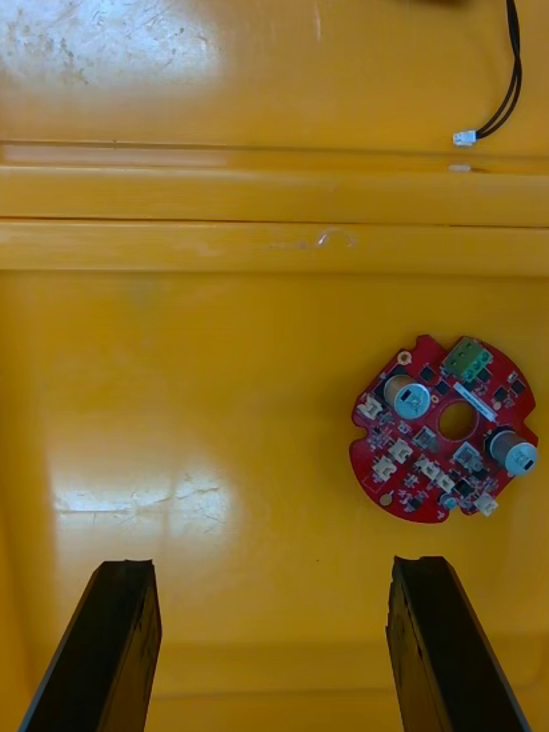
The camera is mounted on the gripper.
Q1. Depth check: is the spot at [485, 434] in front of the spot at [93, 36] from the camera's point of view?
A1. No

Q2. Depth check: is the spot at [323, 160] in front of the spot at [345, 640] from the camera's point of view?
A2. Yes

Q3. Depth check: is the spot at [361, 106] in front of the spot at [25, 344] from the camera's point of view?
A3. Yes

